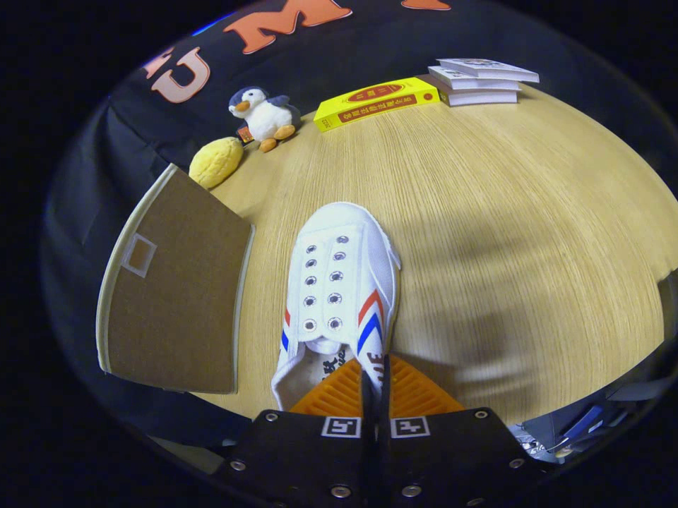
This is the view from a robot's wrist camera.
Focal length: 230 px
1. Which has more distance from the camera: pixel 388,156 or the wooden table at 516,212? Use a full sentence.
Of the wooden table at 516,212 and pixel 388,156, the one with the larger depth is pixel 388,156.
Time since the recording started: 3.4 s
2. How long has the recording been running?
3.4 seconds
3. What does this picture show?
A gripper holds a white lace-less sneaker over a wood-grain table, with a plush penguin, a yellow item, a yellow box, some books and a brown panel around it.
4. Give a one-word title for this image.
Sneaker
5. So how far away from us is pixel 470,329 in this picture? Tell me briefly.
Along the camera's viewing axis, pixel 470,329 is 5.7 inches out.
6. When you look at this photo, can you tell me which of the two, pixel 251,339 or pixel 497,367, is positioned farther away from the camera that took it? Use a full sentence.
Of pixel 251,339 and pixel 497,367, the one with the larger depth is pixel 251,339.
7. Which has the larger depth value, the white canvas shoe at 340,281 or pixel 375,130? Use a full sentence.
Out of the white canvas shoe at 340,281 and pixel 375,130, the one further from the camera is pixel 375,130.
